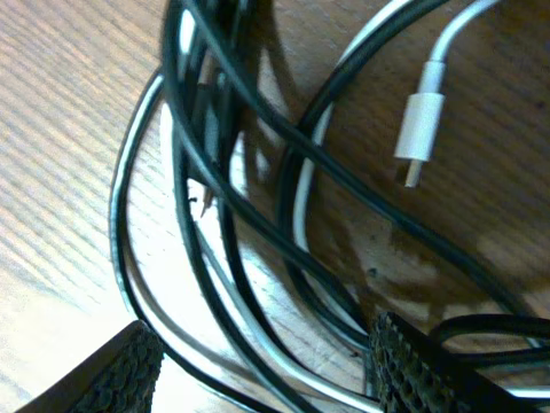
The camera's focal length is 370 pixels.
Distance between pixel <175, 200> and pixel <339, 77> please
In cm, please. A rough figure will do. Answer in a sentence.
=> From pixel <175, 200> to pixel <339, 77> it is 6cm.
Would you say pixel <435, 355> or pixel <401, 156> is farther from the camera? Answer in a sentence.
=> Of pixel <435, 355> and pixel <401, 156>, the camera is farther from pixel <401, 156>.
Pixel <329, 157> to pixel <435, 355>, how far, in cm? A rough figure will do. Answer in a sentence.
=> Pixel <329, 157> and pixel <435, 355> are 6cm apart.
